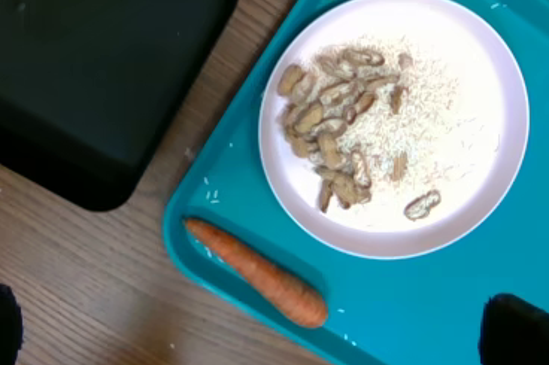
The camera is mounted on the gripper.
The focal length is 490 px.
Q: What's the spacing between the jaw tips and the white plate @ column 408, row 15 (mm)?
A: ~286 mm
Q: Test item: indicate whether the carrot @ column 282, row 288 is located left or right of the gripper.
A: Right
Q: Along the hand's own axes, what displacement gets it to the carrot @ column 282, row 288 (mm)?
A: 22 mm to the right, then 177 mm down, then 197 mm forward
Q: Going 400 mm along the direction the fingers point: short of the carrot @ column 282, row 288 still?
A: No
